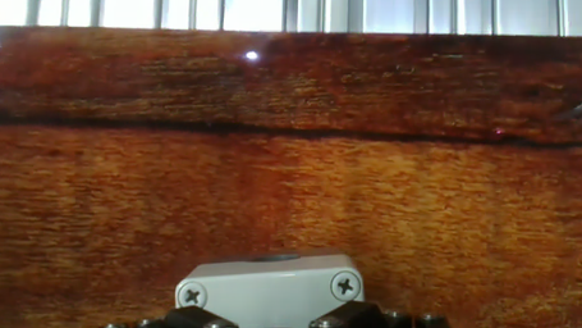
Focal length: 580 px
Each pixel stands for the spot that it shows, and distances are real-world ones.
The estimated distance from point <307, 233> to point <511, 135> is 12.9 centimetres.
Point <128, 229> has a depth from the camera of 33.1 centimetres.
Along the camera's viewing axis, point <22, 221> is 33.4 centimetres out.
